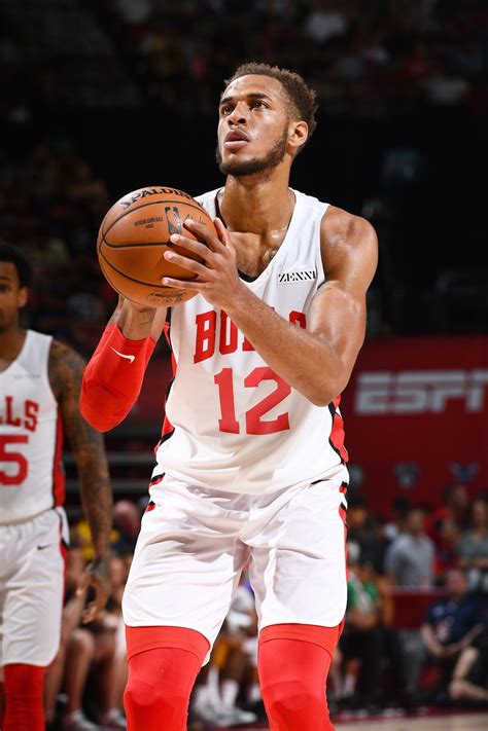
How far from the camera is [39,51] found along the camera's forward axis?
2886 cm

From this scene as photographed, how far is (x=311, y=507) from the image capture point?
6793 mm

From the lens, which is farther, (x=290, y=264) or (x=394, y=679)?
(x=394, y=679)

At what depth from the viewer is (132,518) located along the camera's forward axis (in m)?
18.0

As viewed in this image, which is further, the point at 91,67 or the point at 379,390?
the point at 91,67

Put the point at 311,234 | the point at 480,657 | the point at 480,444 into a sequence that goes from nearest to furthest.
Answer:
the point at 311,234, the point at 480,657, the point at 480,444

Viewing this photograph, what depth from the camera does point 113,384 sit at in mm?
7000

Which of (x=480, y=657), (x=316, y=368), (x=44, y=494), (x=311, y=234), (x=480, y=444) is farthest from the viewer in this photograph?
(x=480, y=444)

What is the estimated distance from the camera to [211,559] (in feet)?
22.4

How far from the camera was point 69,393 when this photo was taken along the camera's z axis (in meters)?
9.26

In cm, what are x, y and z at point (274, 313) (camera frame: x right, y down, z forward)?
(8, -15, 608)

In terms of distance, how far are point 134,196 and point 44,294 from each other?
16.9 m

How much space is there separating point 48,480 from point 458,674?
9.40 m

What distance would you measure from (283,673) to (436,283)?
2157 cm

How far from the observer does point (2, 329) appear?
9437 mm

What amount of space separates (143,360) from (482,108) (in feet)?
72.0

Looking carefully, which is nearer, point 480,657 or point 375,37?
point 480,657

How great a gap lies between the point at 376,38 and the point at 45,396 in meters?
21.7

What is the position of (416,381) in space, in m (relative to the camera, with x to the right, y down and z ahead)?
(1.73, 0.17, 22.06)

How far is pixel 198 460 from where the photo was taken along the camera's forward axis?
6973 millimetres

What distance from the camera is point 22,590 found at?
8758mm

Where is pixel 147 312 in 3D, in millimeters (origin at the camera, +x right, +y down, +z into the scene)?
(-298, -166, 6805)

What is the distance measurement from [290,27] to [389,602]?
43.4ft
